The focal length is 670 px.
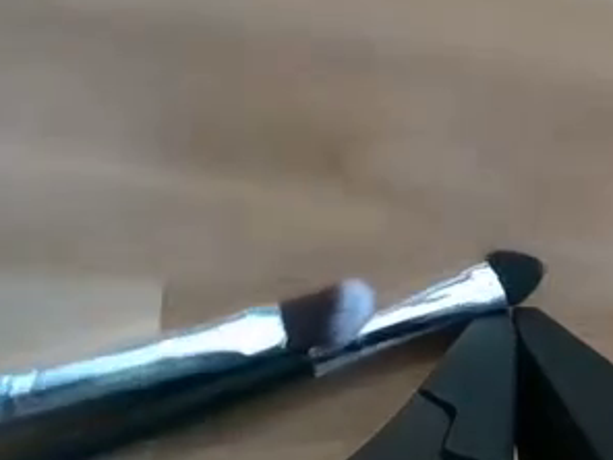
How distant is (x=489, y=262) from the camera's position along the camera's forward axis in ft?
0.34

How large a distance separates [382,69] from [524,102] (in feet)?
0.08

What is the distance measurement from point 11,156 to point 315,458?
2.35 inches

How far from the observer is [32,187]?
9.5cm

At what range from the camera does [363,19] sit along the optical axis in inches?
3.81

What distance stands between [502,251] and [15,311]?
2.70 inches

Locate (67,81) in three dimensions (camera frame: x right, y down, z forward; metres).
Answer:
(-0.030, -0.019, 0.094)

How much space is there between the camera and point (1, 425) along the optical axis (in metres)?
0.10

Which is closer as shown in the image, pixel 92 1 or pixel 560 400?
pixel 560 400

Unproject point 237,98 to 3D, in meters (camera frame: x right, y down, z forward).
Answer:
(-0.009, -0.018, 0.097)

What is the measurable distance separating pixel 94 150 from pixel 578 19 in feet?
0.24

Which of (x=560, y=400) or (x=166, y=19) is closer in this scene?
(x=560, y=400)

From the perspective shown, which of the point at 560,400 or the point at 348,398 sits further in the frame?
the point at 348,398

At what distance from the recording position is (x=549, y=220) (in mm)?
104

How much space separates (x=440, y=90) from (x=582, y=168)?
0.03 metres

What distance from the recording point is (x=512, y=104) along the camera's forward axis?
0.331 ft

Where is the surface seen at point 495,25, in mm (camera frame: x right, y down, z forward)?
(29, -31, 99)

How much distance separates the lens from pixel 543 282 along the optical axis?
106mm

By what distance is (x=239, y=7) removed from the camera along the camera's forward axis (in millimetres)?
95

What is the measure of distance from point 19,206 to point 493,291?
0.07m

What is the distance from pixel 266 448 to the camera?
10.5 cm
